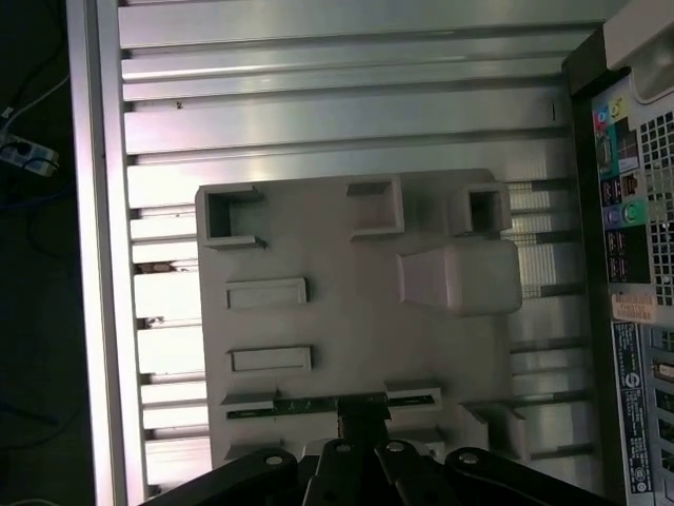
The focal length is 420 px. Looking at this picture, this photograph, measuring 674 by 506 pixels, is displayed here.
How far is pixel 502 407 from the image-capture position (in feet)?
0.941

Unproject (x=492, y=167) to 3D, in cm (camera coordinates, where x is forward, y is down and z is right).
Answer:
(31.0, -6.9, 11.7)

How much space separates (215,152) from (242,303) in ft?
0.372

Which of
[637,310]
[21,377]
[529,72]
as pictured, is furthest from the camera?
[21,377]

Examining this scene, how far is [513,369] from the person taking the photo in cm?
30.6

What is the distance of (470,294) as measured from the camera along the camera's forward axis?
0.161m

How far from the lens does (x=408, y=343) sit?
297 mm

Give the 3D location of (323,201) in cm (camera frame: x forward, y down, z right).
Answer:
(29.8, -4.1, -0.8)

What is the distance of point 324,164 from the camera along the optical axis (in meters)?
0.306

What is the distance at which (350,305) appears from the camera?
296mm

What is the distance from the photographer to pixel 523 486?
0.320 feet

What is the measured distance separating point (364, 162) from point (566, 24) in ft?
0.620

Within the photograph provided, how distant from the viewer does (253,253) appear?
296 millimetres

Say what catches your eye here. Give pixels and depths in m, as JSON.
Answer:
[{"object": "grey fixture plate", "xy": [317, 242], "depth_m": 0.297}]

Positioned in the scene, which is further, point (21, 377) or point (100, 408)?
point (21, 377)

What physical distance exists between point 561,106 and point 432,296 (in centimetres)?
22.0

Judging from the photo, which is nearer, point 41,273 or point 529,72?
point 529,72

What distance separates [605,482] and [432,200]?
0.233m
